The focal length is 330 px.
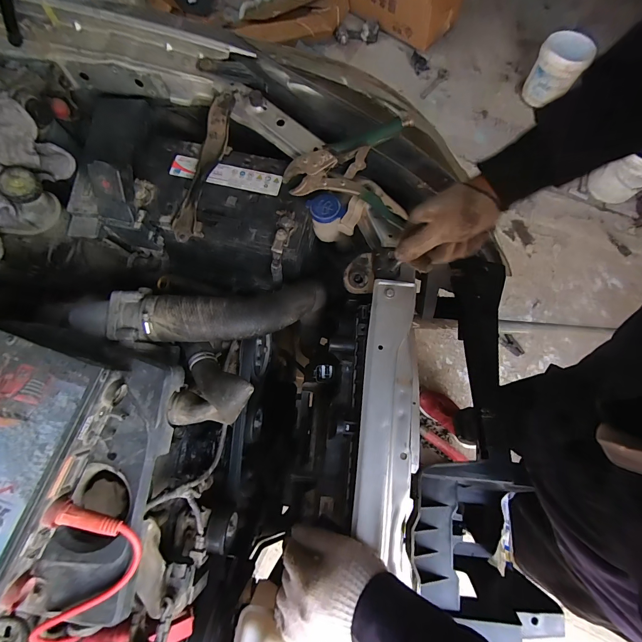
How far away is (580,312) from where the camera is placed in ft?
4.693

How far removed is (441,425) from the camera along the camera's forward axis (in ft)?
4.258

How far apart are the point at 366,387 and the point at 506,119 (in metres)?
2.105

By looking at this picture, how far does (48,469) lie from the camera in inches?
14.09

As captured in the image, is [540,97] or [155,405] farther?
[540,97]

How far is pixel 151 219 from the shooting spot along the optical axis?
1.748 ft

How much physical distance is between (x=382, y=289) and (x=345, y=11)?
8.254ft

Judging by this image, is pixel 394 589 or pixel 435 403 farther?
pixel 435 403

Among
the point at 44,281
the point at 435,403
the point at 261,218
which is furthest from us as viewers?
the point at 435,403

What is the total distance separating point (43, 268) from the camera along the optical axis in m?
0.650

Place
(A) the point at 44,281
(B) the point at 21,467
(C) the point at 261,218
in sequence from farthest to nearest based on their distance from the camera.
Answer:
1. (A) the point at 44,281
2. (C) the point at 261,218
3. (B) the point at 21,467

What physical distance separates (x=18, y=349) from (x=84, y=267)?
39.6cm

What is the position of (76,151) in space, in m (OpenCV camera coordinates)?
(-0.448, -0.310, 0.598)

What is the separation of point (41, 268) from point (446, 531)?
85.6cm

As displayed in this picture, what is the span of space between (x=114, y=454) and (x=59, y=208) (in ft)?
1.451

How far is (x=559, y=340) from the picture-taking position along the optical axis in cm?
138.4

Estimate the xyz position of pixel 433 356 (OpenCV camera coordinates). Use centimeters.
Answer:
(48.3, 15.1, 140.7)

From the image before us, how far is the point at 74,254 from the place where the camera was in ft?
2.318

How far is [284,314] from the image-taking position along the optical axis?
21.54 inches

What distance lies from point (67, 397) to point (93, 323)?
169 millimetres

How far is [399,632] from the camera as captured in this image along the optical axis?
0.312 metres

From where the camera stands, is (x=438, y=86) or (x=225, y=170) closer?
(x=225, y=170)

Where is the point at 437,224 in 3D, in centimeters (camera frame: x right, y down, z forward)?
(14.0, -11.6, 39.2)
